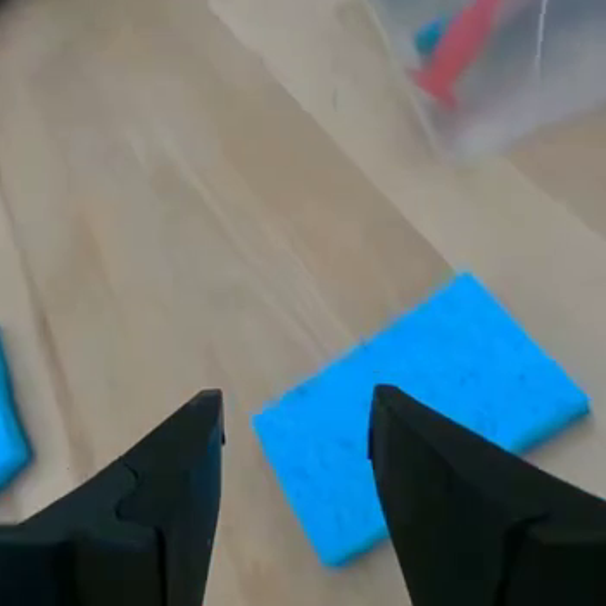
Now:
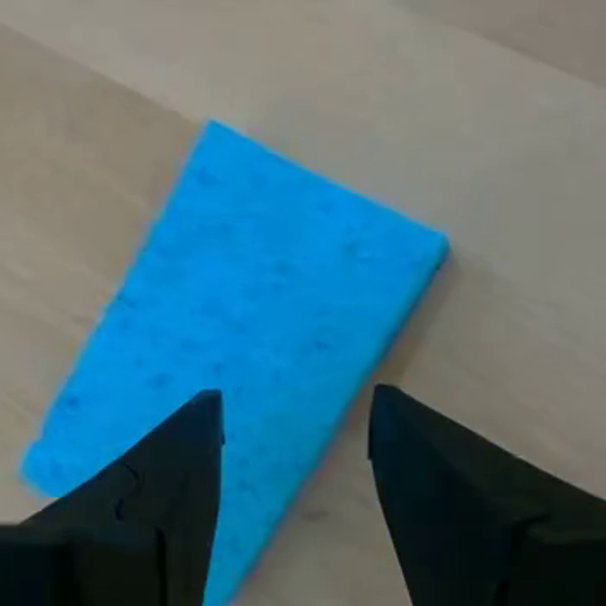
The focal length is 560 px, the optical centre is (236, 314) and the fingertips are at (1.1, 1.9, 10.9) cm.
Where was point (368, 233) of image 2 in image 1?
[532, 372]
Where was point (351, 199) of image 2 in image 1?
[531, 346]
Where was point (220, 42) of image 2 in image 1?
[491, 230]
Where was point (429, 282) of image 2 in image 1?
[564, 421]
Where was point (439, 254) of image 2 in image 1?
[580, 409]
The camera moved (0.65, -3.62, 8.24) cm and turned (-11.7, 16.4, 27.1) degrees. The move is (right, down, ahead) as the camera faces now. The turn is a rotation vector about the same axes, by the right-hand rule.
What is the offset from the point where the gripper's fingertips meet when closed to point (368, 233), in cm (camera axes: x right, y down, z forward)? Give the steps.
In image 1: (532, 372)
Lens distortion: small
Without the rotation = (532, 372) rotated by (11.7, -16.4, -27.1) degrees = (327, 166)
Disparity in y = 166 − 233 = -67 px
Pixels from centre = 166 − 314 = -148 px
Depth = (focal length × move down − pixels from centre × move ahead) ÷ disparity = (560 × (-3.62) − (-148) × 8.24) ÷ (-67) = (-2027.2 − (-1219.52)) ÷ (-67) = -807.68 ÷ (-67) = 12.1 cm
Right of the camera = (x − centre x) × depth ÷ focal length = (368 − 236) × 12.1 ÷ 560 = 2.9 cm
Down from the camera = (y − centre y) × depth ÷ focal length = (233 − 314) × 12.1 ÷ 560 = -1.8 cm
From the fingertips = (right, down, depth) − fingertips = (2.9, -1.8, 12.1) − (1.1, 1.9, 10.9) = (1.8, -3.7, 1.2) cm
Is that point where the fingertips would close? no
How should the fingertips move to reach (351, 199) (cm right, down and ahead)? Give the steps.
In image 1: (531, 346)
Lens distortion: small
Without the rotation = (531, 346) rotated by (11.7, -16.4, -27.1) degrees = (317, 143)
Disparity in y = 143 − 199 = -56 px
Pixels from centre = 143 − 314 = -171 px
Depth = (focal length × move down − pixels from centre × move ahead) ÷ disparity = (560 × (-3.62) − (-171) × 8.24) ÷ (-56) = (-2027.2 − (-1409.04)) ÷ (-56) = -618.16 ÷ (-56) = 11.0 cm
Right of the camera = (x − centre x) × depth ÷ focal length = (351 − 236) × 11.0 ÷ 560 = 2.3 cm
Down from the camera = (y − centre y) × depth ÷ focal length = (199 − 314) × 11.0 ÷ 560 = -2.3 cm
From the fingertips = (right, down, depth) − fingertips = (2.3, -2.3, 11.0) − (1.1, 1.9, 10.9) = (1.2, -4.2, 0.1) cm
Is that point where the fingertips would close? no
